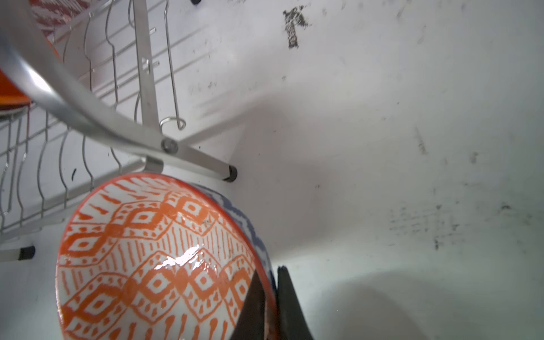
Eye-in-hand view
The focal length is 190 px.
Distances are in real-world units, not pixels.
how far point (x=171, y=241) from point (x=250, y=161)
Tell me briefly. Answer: Taking depth into account, point (x=171, y=241) and point (x=250, y=161) are 9.0cm apart.
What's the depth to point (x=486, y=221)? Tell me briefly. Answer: The camera sees point (x=486, y=221) at a depth of 12.7cm.
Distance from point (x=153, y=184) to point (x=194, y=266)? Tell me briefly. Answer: The distance of point (x=194, y=266) from point (x=153, y=184) is about 5.9cm.
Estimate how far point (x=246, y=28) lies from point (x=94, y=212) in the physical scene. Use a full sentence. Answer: A straight line from point (x=94, y=212) to point (x=246, y=28) would be 21.6cm long.
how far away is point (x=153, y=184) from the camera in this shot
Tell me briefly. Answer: Point (x=153, y=184) sits 10.5cm from the camera.
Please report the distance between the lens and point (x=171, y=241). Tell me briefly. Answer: The camera is separated from point (x=171, y=241) by 12.6cm.
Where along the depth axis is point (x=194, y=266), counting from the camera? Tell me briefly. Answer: Along the camera's viewing axis, point (x=194, y=266) is 12.8cm out.
